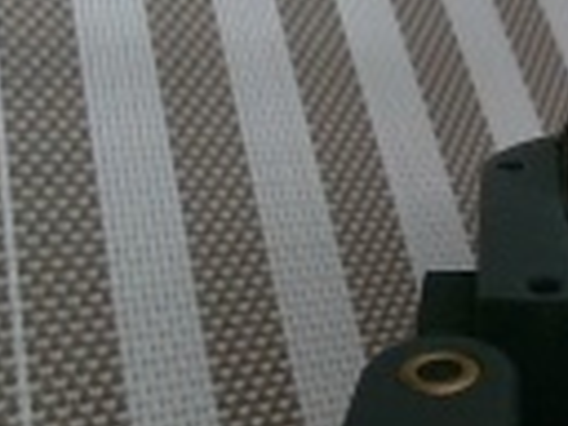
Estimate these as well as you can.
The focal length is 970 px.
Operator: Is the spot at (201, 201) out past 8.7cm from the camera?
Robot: yep
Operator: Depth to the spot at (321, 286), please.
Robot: 15.2cm
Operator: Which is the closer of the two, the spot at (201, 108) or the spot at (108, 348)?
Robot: the spot at (108, 348)
